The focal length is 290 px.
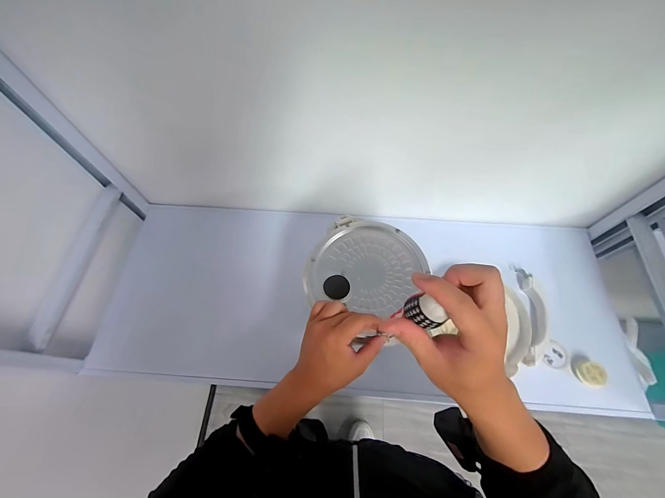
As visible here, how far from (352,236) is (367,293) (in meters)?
0.101

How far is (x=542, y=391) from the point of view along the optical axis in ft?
2.240

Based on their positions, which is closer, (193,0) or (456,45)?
(193,0)

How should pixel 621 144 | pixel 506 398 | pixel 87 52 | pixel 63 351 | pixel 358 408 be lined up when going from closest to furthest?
pixel 506 398 < pixel 87 52 < pixel 621 144 < pixel 63 351 < pixel 358 408

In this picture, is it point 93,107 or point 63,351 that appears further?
point 63,351

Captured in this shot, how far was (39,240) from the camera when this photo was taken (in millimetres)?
582

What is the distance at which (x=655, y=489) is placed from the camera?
4.196ft

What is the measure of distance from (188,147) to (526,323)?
843 millimetres

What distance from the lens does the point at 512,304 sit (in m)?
0.638

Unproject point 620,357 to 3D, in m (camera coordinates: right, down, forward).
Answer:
(0.586, 0.222, 0.598)

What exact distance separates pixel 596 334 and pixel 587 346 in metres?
0.034

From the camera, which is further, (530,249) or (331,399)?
(331,399)

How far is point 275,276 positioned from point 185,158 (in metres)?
0.358

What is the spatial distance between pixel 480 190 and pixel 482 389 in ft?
1.979

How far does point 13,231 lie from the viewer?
0.543 m

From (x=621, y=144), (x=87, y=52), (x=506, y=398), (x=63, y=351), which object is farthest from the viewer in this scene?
(x=63, y=351)

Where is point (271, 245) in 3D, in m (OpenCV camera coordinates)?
(-0.144, -0.009, 0.700)

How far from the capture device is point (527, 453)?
27.4 centimetres

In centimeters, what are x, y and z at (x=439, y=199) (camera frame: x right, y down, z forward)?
(28.3, -13.1, 77.4)

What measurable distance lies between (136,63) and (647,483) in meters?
2.354

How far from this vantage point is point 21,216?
21.88 inches

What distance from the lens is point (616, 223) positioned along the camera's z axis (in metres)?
0.662

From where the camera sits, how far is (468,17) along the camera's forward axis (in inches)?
24.77
